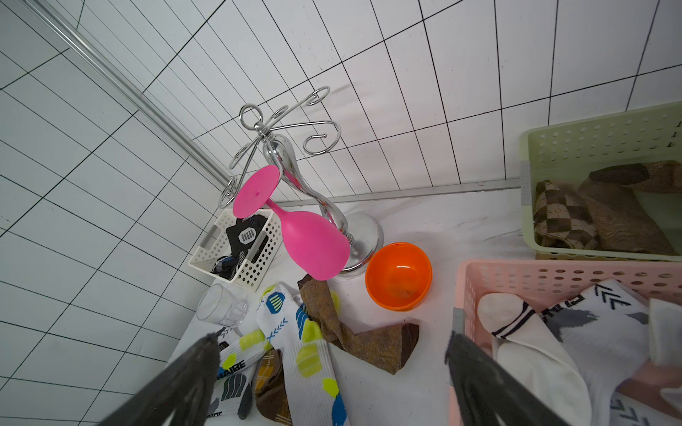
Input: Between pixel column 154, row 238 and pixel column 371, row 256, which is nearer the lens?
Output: Pixel column 371, row 256.
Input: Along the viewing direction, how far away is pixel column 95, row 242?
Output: 605 millimeters.
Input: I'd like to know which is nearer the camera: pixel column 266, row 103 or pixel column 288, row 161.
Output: Pixel column 288, row 161.
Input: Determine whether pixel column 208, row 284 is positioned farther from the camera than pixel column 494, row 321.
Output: Yes.
